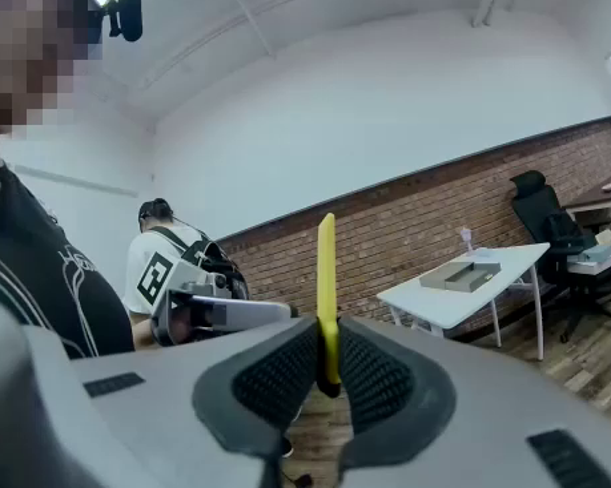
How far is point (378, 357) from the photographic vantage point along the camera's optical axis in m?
0.077

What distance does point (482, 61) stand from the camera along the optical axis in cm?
92.8

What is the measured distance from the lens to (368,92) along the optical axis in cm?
124.3

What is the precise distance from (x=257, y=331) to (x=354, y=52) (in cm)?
209.0

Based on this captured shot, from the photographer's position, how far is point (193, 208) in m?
1.661

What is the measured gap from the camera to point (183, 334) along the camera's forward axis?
0.613ft

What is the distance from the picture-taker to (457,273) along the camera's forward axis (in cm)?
76.7

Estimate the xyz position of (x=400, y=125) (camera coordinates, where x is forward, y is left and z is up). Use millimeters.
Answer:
(1199, -679, 856)

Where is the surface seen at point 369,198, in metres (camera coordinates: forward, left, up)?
(1.413, -0.473, 0.332)

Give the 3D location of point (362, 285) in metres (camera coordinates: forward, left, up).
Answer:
(1.445, -0.414, -0.311)

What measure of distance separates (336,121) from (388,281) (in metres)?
1.262

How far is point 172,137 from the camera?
176.9 cm

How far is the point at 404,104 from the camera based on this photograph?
1.177 meters

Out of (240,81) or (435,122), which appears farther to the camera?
(240,81)

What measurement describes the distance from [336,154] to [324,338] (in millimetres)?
1417

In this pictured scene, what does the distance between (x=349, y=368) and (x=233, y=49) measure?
2361 millimetres

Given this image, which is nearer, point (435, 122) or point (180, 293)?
point (180, 293)

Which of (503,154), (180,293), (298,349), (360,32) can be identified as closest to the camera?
(298,349)

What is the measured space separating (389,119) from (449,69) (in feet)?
2.632

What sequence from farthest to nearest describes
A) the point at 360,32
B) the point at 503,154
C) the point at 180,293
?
the point at 360,32, the point at 503,154, the point at 180,293

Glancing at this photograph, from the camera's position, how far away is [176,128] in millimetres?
1758

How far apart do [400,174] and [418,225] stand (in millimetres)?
401

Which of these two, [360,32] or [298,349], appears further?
[360,32]
